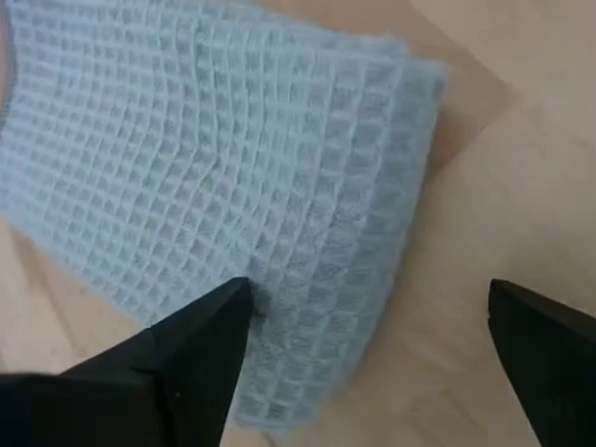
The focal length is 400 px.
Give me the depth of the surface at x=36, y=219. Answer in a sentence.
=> The z-distance from the camera to the surface at x=36, y=219 is 19.9 centimetres.
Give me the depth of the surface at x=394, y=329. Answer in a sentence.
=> The z-distance from the camera to the surface at x=394, y=329 is 12.1 centimetres.
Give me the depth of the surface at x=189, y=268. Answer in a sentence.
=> The z-distance from the camera to the surface at x=189, y=268 is 14.3 centimetres.
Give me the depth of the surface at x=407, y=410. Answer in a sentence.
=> The z-distance from the camera to the surface at x=407, y=410 is 11.6 centimetres.
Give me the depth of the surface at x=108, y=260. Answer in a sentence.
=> The z-distance from the camera to the surface at x=108, y=260 is 16.8 centimetres.
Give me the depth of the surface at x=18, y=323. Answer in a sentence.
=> The z-distance from the camera to the surface at x=18, y=323 is 21.7 centimetres.
